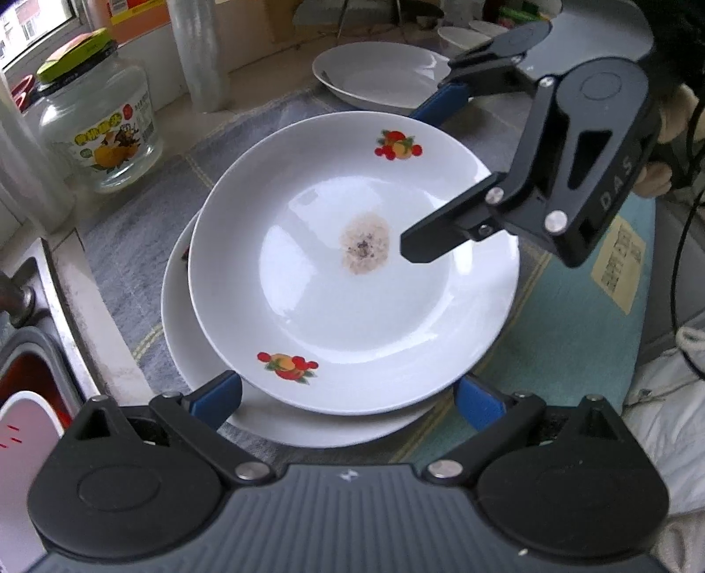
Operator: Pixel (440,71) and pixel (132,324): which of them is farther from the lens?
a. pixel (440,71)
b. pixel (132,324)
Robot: a
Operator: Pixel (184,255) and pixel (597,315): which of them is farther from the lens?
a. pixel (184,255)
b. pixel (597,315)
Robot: b
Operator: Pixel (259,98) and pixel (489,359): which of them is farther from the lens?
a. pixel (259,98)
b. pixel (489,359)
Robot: a
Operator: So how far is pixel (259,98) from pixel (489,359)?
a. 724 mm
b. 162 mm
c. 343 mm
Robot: c
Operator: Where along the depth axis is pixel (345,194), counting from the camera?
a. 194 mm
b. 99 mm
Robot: a
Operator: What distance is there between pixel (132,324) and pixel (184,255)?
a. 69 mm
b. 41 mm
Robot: a
